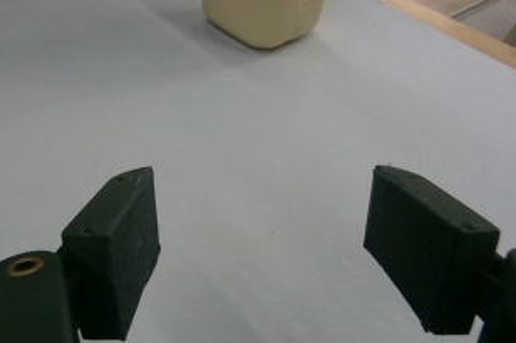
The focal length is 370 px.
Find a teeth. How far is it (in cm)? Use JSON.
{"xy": [265, 22], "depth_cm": 27.4}
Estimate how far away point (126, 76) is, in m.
0.256
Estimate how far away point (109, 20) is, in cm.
29.9
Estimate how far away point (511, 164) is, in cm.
24.5
